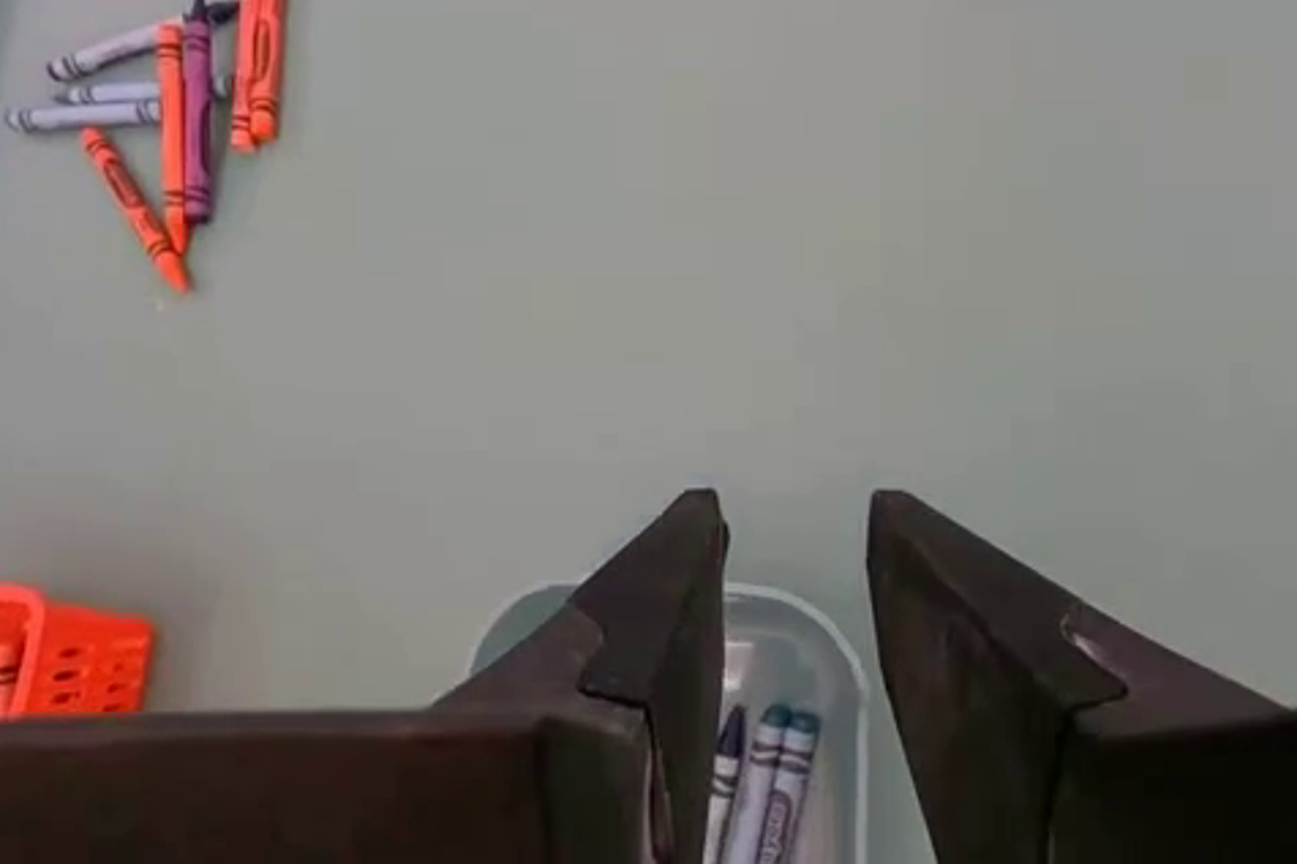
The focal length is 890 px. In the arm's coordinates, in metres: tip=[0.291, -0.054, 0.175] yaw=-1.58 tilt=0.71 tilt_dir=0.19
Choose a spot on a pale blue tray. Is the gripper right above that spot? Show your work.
Pale blue tray: pixel (791, 690)
Going straight down, the gripper lands at: (847, 628)
Gap right in the image ≈ -0.018 m
Gap up in the image ≈ -0.018 m
Image right, in the arm's axes = (cos(yaw), sin(yaw)) = (cos(-1.58), sin(-1.58)) = (-0.009, -1.000)
Image up, in the arm's axes = (-sin(yaw), cos(yaw)) = (1.000, -0.009)
Move = gap right × image right + gap up × image up = -0.018 × (-0.009, -1.000) + (-0.018) × (1.000, -0.009) = (-0.018, 0.018) m
Goal = tip + move = (0.291, -0.054) + (-0.018, 0.018) = (0.273, -0.036) m
Distance to move = √((-0.018)² + 0.018²) = 0.025 m
Lined up (within 0.02 m)? 0.025 ≥ 0.02, so no
